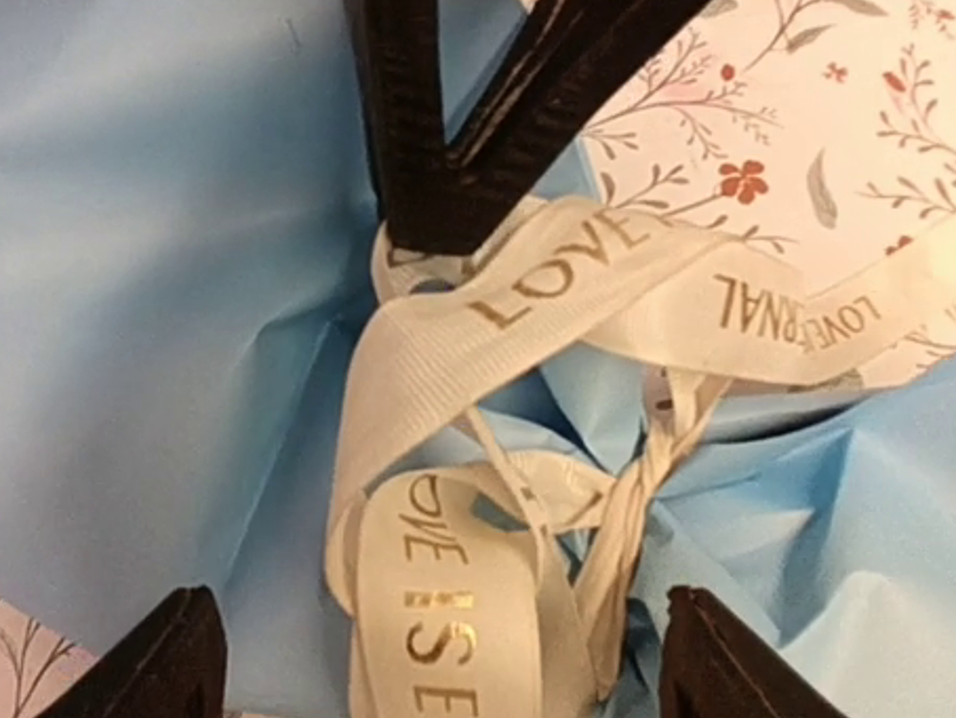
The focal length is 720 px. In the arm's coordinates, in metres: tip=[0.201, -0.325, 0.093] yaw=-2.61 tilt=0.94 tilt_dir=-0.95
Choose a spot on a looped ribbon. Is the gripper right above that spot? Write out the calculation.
Looped ribbon: at (483, 655)
Going straight down, the gripper lands at: (440, 629)
Error right in the image ≈ 0.006 m
Error up in the image ≈ -0.004 m
Image right, in the arm's axes = (cos(yaw), sin(yaw)) = (cos(-2.61), sin(-2.61)) = (-0.862, -0.507)
Image up, in the arm's axes = (-sin(yaw), cos(yaw)) = (0.507, -0.862)
Move = error right × image right + error up × image up = 0.006 × (-0.862, -0.507) + (-0.004) × (0.507, -0.862) = (-0.007, 0.000) m
Target = tip + move = (0.201, -0.325) + (-0.007, 0.000) = (0.194, -0.325) m
Length of the move = √((-0.007)² + 0.000²) = 0.007 m
Lined up (within 0.02 m)? 0.007 < 0.02, so yes
